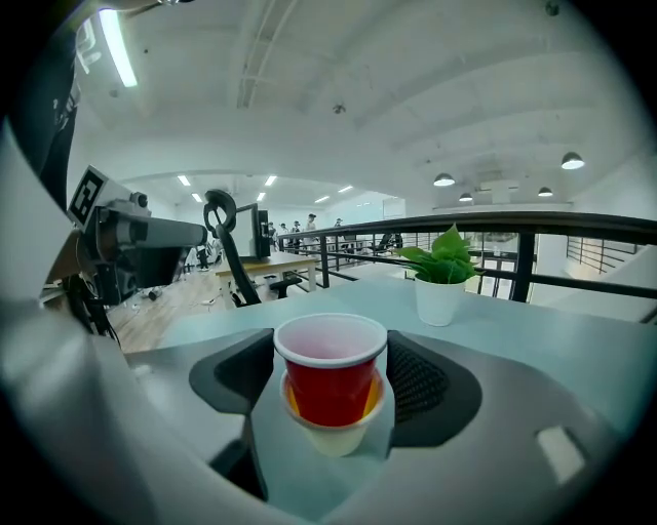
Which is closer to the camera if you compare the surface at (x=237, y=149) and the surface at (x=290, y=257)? Of the surface at (x=237, y=149) and the surface at (x=290, y=257), the camera is closer to the surface at (x=290, y=257).
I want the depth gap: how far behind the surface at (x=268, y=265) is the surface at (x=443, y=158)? Along the optical axis, the surface at (x=443, y=158) is offset behind the surface at (x=268, y=265) by 2.35 meters.
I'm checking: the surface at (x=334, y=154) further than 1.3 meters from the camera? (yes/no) yes
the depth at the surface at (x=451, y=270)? From the lens, the surface at (x=451, y=270) is about 0.24 meters away.
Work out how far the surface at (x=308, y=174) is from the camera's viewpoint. In this image, the depth of the surface at (x=308, y=174) is roughly 2.95 meters.
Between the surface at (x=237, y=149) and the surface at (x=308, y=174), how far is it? The direct distance between the surface at (x=308, y=174) and the surface at (x=237, y=149) works out to 1.43 meters.
